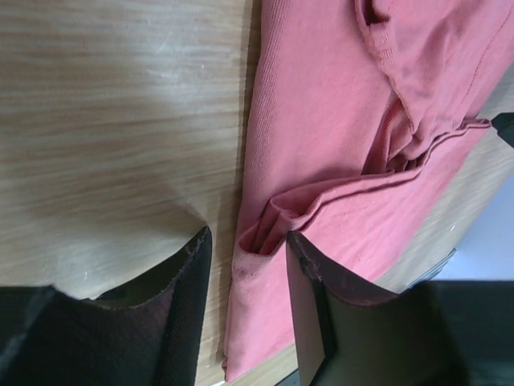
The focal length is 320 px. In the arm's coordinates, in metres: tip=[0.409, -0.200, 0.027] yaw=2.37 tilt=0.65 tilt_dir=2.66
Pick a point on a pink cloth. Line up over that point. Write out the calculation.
Pink cloth: pixel (372, 90)
Spot straight below the gripper: (244, 226)
Gap right in the image ≈ 0.076 m
Gap up in the image ≈ 0.051 m
Image right, in the arm's axes = (cos(yaw), sin(yaw)) = (cos(2.37), sin(2.37)) = (-0.717, 0.697)
Image up, in the arm's axes = (-sin(yaw), cos(yaw)) = (-0.697, -0.717)
Move = gap right * image right + gap up * image up = 0.076 * (-0.717, 0.697) + 0.051 * (-0.697, -0.717) = (-0.090, 0.016) m
Target = tip + move = (0.409, -0.200) + (-0.090, 0.016) = (0.319, -0.184) m
Length of the move = sqrt((-0.090)^2 + 0.016^2) = 0.091 m
Lined up already (within 0.02 m)? 0.091 >= 0.02, so no
